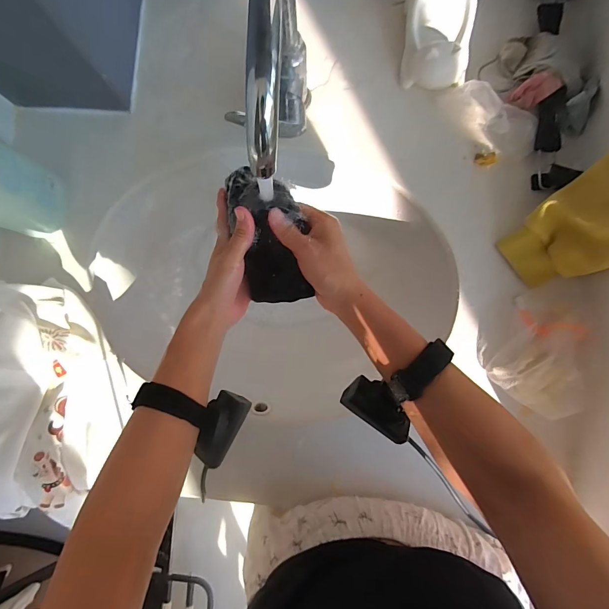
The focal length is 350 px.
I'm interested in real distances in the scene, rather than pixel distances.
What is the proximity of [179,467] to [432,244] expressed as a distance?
0.399 metres

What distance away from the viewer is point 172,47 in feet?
1.567

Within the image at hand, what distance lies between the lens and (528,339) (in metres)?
0.424

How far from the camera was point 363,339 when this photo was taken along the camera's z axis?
34.0cm

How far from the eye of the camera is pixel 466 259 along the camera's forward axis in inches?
17.84

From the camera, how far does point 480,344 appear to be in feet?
1.454

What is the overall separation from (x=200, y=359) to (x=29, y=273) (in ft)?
0.955

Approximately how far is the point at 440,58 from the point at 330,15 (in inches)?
6.89

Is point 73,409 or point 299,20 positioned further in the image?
point 299,20

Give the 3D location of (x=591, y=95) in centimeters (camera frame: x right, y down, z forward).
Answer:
(34.4, -25.1, 43.0)

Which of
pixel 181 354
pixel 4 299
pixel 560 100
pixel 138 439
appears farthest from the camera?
pixel 560 100

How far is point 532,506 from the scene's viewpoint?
0.251 m

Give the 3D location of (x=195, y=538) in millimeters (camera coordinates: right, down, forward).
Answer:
(-375, 804, 1216)

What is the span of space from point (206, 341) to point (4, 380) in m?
0.272

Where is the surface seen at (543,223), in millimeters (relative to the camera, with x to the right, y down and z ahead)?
(280, -95, 421)

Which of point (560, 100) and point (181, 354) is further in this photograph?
point (560, 100)

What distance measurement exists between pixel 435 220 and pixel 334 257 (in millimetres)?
201

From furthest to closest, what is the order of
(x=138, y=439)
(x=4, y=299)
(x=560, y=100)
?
(x=560, y=100), (x=4, y=299), (x=138, y=439)

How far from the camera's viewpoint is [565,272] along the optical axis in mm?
421

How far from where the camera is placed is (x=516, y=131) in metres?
0.450

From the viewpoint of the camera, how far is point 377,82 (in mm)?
474

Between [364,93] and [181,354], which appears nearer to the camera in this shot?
[181,354]

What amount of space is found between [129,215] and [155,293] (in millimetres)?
123
